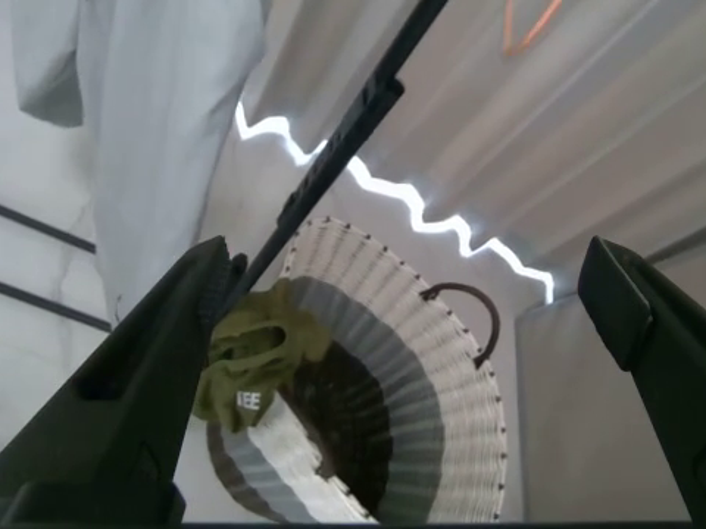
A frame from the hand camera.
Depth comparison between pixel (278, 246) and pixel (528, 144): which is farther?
pixel (528, 144)

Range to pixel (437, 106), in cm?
118.0

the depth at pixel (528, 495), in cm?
127.3

